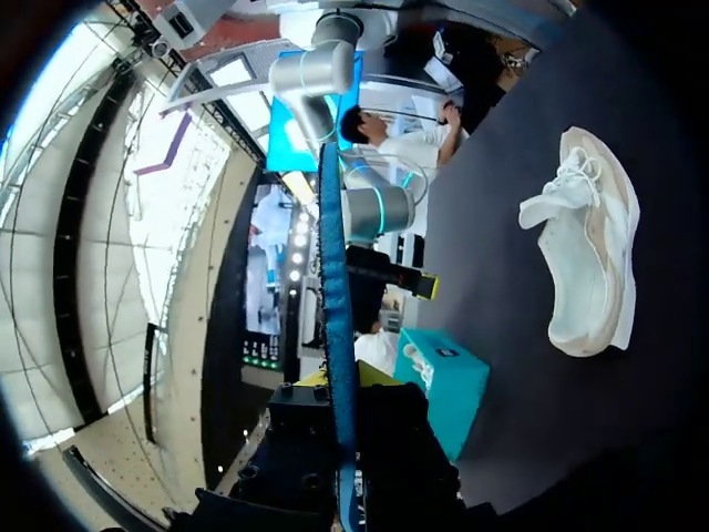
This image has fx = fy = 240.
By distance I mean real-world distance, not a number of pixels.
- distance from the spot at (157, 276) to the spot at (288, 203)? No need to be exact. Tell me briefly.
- I get 393 cm.
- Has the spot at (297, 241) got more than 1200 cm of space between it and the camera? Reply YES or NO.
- NO.
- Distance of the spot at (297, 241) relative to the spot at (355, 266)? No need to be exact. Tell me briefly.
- I'd say 622 cm.
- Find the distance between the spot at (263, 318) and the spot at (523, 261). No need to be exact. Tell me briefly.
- I get 644 cm.
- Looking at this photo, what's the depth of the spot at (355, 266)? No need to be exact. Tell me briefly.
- I'd estimate 29 cm.
